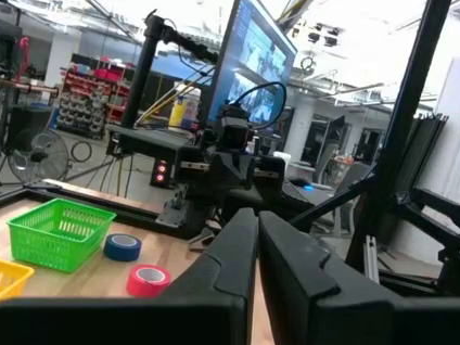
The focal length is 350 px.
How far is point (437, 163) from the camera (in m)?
3.45
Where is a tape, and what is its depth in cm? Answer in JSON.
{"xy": [124, 245], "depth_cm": 59.3}
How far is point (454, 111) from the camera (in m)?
3.38
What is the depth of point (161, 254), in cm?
64.5
